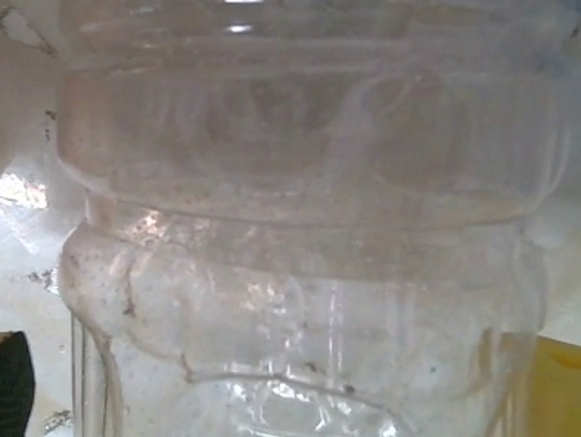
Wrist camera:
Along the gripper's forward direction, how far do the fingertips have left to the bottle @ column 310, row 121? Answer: 0.024m or so.
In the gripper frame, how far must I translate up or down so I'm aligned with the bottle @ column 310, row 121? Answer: You'd move 0.032m up.
